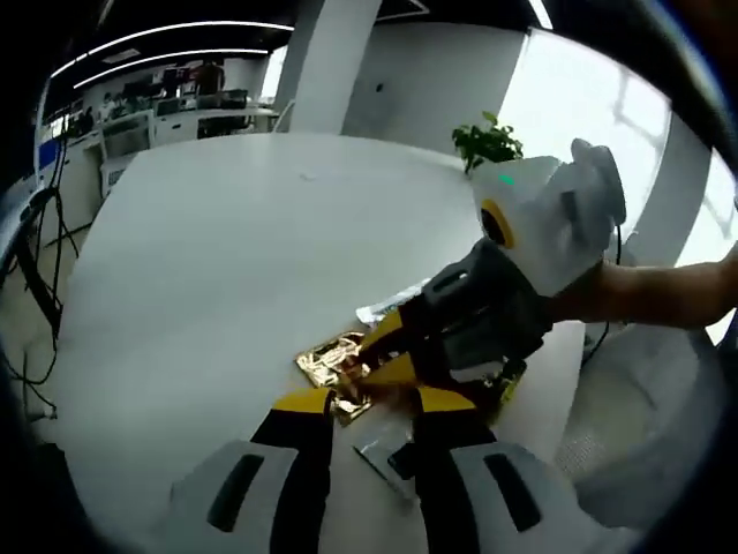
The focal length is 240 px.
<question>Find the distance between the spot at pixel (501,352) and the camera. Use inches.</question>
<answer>About 4.6 in</answer>
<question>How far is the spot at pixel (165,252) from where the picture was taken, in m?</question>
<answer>About 0.207 m</answer>
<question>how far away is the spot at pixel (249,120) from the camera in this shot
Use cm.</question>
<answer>About 243.8 cm</answer>
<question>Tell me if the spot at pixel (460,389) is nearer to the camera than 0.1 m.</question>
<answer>No</answer>
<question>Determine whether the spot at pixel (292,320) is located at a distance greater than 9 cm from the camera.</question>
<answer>Yes</answer>
